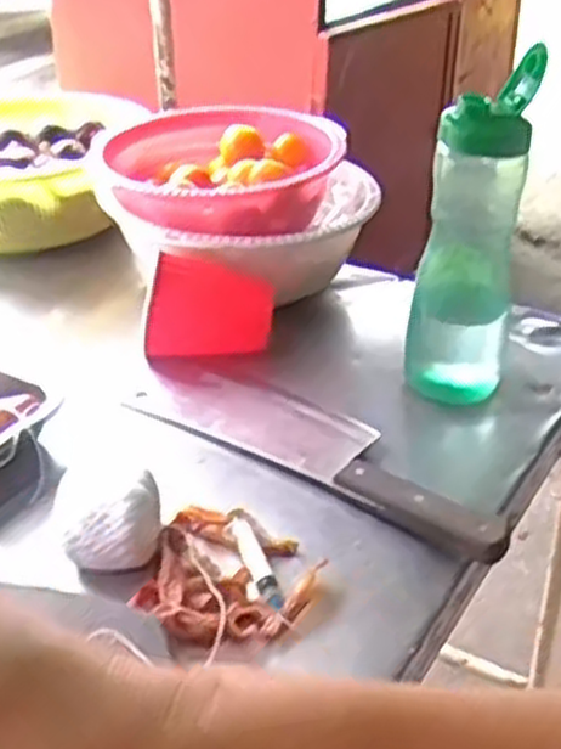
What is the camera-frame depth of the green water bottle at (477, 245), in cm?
80.3
